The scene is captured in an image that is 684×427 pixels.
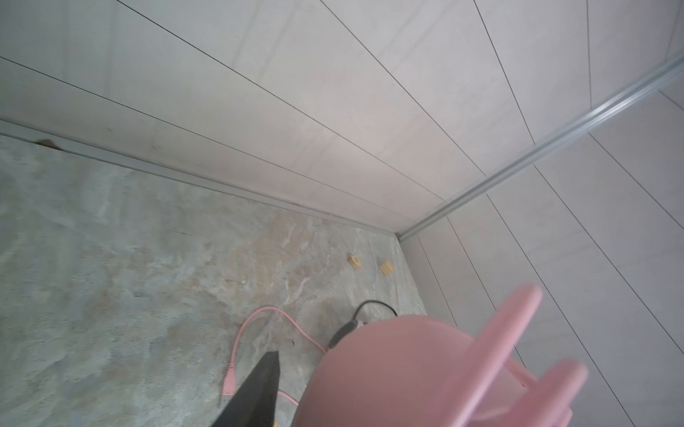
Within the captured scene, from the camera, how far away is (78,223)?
29.9 centimetres

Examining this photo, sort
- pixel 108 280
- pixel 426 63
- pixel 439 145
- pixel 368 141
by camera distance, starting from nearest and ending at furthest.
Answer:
pixel 108 280
pixel 426 63
pixel 368 141
pixel 439 145

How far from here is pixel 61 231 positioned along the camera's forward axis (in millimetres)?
285

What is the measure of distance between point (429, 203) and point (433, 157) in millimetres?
229

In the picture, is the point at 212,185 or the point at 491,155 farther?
the point at 491,155

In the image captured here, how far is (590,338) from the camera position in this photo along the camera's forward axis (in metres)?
0.551

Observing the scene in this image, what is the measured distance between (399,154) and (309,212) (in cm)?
25.6

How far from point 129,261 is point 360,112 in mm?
423

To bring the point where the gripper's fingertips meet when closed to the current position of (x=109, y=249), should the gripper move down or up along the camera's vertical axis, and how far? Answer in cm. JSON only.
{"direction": "up", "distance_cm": 2.4}

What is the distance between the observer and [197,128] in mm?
394

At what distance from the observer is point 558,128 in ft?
2.027

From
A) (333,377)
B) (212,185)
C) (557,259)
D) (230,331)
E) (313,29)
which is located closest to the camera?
(333,377)

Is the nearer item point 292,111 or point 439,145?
point 292,111

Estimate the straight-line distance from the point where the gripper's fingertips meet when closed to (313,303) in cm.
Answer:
39.8

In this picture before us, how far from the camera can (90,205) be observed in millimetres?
316

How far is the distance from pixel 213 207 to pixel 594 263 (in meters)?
0.857

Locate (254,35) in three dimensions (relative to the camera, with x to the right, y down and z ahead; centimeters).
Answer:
(-9.8, -23.4, 31.0)

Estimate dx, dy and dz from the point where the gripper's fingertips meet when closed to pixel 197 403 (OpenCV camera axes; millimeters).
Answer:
(-161, 150, 197)

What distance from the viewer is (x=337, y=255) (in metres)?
0.602

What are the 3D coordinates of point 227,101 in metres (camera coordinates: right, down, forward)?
(-0.161, -0.183, 0.371)

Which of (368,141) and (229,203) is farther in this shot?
(368,141)

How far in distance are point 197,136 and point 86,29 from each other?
0.521ft

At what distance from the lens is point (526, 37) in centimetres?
39.6

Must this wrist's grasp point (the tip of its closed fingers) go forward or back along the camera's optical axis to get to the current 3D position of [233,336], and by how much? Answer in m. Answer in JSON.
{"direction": "forward", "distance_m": 0.261}

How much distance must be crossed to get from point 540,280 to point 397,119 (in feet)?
1.829

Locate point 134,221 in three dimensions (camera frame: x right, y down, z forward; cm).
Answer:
(-28.0, -0.9, 34.1)

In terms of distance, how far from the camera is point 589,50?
443 millimetres
